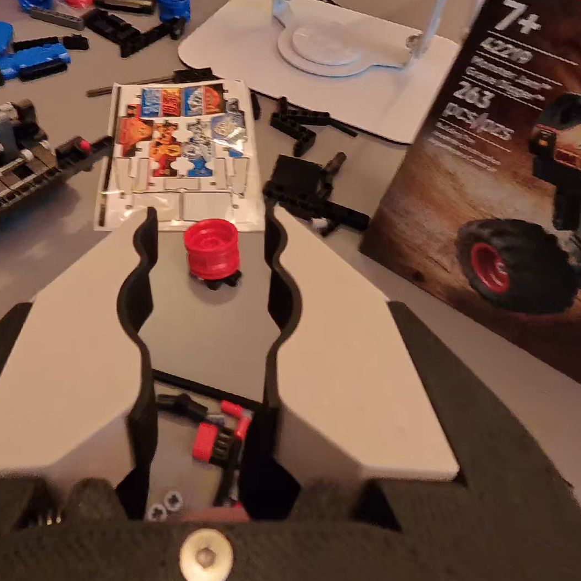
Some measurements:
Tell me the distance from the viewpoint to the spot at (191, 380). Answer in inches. Roughly 8.7 in.
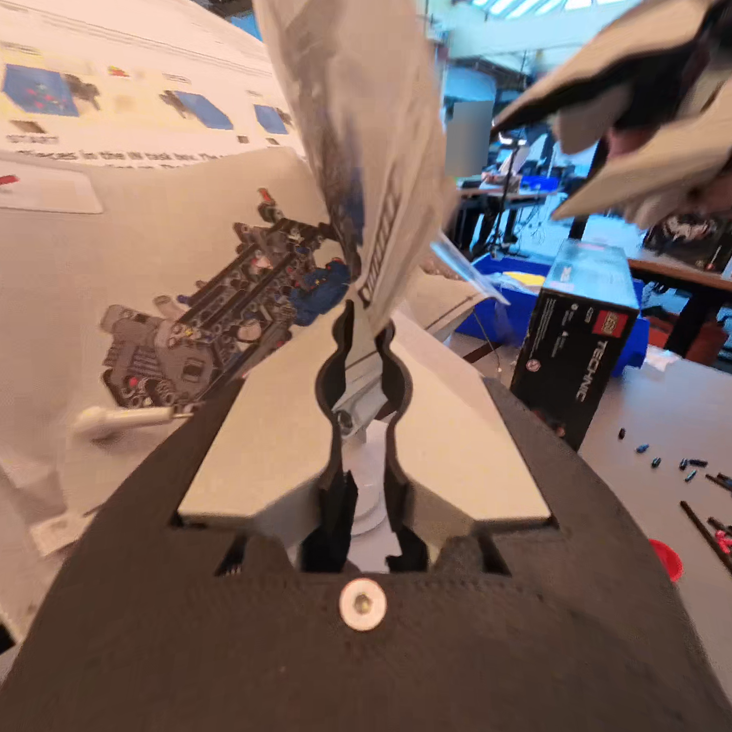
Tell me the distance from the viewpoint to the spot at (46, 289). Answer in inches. Roughly 4.6 in.
